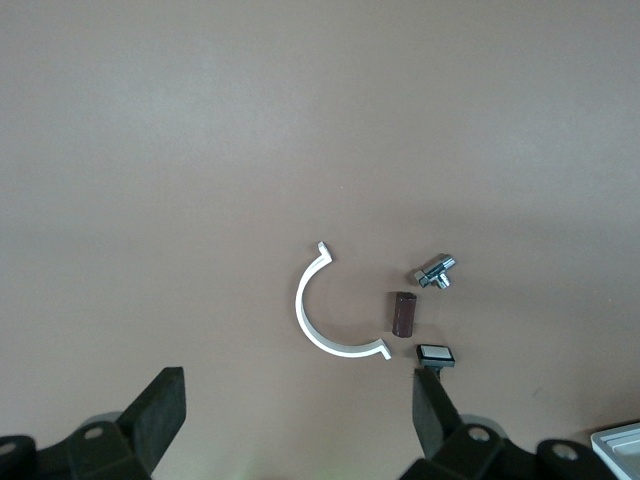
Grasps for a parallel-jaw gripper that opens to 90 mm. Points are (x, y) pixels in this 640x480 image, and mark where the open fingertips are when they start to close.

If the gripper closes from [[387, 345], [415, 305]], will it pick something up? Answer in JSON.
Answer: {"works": false, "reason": "finger_hits_object"}

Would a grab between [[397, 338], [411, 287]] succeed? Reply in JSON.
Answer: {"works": true}

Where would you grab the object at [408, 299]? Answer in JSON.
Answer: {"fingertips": [[387, 311], [418, 314]]}

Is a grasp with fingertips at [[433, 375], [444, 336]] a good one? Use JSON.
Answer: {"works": true}

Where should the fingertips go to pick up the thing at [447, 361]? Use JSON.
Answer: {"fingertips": [[431, 371], [435, 340]]}

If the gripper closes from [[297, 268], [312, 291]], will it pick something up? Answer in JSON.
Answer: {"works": true}

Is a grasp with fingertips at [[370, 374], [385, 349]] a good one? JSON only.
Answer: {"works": false, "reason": "finger_hits_object"}

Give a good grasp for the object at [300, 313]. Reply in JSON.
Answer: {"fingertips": [[299, 330], [317, 321]]}

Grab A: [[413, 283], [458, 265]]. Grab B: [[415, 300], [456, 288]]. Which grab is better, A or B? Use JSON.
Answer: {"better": "A", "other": "misses"}

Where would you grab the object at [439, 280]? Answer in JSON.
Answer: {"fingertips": [[427, 257], [445, 291]]}

